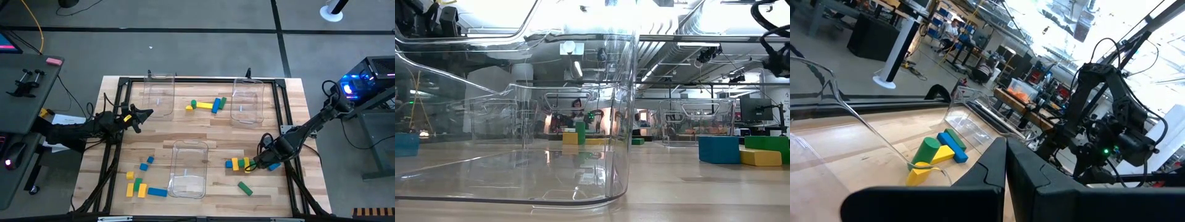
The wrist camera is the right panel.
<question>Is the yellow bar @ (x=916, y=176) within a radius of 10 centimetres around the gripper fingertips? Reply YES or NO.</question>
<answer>NO.</answer>
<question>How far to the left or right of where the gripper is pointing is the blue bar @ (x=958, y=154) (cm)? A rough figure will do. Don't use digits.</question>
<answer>Left eight centimetres.</answer>
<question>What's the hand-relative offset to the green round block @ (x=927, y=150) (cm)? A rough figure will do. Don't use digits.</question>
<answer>Left eleven centimetres, down eleven centimetres, forward nineteen centimetres.</answer>
